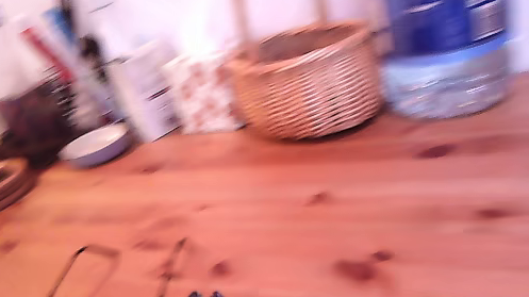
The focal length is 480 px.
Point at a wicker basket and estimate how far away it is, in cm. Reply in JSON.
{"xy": [308, 81], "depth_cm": 62.5}
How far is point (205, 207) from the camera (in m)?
0.614
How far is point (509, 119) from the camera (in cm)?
56.9
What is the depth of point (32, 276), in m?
0.599
